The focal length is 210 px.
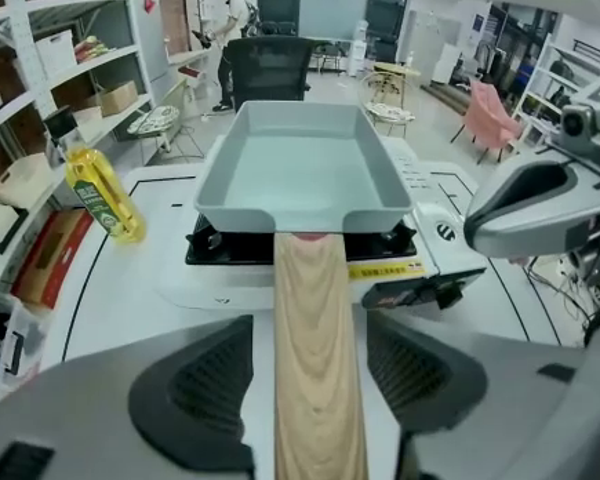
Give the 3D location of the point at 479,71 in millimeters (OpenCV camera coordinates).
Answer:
(4267, -3898, 2959)

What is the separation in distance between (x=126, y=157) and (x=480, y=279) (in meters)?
2.36

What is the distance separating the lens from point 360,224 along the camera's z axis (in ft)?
0.50

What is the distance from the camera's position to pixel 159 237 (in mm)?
283

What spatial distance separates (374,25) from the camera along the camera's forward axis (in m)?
3.27

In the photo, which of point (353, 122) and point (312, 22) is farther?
point (312, 22)

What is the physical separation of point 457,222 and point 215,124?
263.2cm

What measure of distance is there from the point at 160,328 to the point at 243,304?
11.4 cm

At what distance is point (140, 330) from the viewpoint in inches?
8.18

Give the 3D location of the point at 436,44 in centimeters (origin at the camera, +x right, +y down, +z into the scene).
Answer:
(303.4, -426.9, 287.9)

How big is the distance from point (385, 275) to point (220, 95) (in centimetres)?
360.1

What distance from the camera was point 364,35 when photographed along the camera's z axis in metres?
3.27

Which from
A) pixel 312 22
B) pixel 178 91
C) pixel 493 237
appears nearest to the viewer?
pixel 493 237

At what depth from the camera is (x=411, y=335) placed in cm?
7.1

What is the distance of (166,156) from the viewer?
5.814ft

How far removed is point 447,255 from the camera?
18.2cm

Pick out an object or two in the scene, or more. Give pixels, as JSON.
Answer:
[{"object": "wooden handle", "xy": [315, 304]}]

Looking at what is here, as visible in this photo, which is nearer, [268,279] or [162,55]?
[268,279]
